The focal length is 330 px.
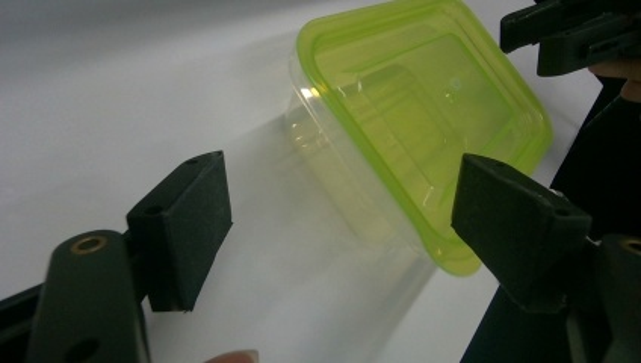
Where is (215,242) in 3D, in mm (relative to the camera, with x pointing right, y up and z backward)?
(-32, -18, -98)

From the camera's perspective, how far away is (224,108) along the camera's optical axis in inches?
6.02

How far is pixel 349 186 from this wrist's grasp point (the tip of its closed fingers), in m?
0.06

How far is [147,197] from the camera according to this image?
7.6 centimetres

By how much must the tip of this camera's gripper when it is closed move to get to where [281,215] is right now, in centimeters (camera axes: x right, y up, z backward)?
(-2.7, -0.8, -3.3)

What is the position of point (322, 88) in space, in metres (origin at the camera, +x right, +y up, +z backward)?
(0.001, 0.035, -0.125)

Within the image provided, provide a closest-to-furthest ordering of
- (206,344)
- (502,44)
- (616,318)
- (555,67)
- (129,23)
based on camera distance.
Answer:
(616,318)
(206,344)
(129,23)
(555,67)
(502,44)

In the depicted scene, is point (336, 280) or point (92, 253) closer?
point (92, 253)

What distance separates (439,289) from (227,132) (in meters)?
0.14

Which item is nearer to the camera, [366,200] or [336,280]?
[336,280]

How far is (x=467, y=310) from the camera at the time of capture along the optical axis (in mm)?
180

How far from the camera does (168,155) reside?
0.13 m

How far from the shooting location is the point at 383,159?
124 mm

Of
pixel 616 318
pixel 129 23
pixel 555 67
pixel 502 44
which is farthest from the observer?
pixel 502 44

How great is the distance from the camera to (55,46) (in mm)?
126

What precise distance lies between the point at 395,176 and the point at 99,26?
138 millimetres

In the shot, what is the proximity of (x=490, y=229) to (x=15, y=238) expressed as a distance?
0.14m

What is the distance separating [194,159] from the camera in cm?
9.6

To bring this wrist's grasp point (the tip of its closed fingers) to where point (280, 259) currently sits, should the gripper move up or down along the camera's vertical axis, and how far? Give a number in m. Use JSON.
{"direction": "down", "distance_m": 0.025}

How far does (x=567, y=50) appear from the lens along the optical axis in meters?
0.18

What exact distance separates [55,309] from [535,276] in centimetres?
9.8

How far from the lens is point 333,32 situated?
142mm

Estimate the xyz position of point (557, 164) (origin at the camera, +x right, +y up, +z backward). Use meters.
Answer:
(0.213, 0.016, -0.293)

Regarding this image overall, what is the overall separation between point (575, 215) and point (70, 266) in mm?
105

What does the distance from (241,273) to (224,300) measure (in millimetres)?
12

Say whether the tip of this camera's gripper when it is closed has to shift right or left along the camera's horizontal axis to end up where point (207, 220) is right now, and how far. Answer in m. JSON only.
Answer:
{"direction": "left", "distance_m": 0.041}

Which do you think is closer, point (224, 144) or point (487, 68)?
point (224, 144)
